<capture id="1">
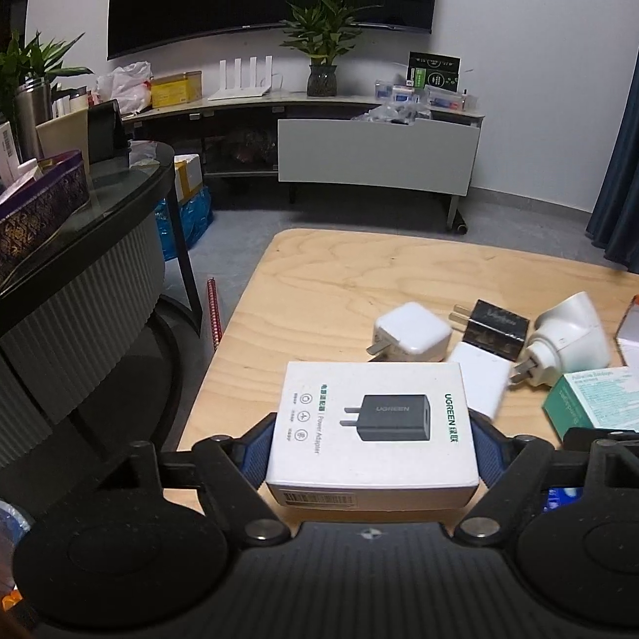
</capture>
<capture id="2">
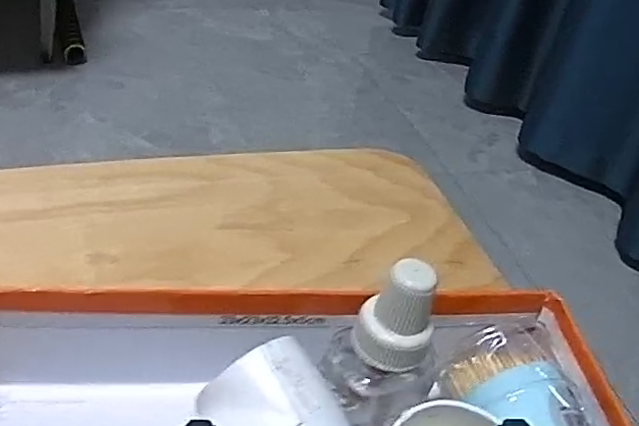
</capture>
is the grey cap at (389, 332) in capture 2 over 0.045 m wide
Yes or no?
no
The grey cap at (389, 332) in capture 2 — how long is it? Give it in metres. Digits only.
0.040
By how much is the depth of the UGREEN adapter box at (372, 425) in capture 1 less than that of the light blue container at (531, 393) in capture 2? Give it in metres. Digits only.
0.130
